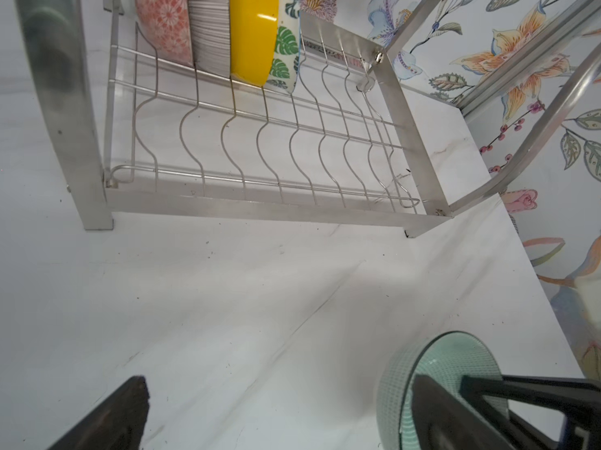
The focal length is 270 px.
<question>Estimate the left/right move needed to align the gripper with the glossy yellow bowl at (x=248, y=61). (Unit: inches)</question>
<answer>1.3in left, roughly.</answer>
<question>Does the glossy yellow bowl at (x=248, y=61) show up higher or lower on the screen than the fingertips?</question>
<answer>In the shot, the glossy yellow bowl at (x=248, y=61) appears higher than the fingertips.</answer>
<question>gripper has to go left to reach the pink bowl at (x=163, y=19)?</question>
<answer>Yes</answer>
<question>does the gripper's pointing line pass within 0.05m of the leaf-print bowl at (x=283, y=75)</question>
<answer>No</answer>
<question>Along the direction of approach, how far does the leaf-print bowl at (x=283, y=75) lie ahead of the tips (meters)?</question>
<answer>Around 0.266m forward.</answer>
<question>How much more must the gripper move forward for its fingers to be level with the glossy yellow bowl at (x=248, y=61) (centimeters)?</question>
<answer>The glossy yellow bowl at (x=248, y=61) is 25.2cm ahead.</answer>
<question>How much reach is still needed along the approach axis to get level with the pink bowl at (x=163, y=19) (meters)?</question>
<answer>0.216m more.</answer>
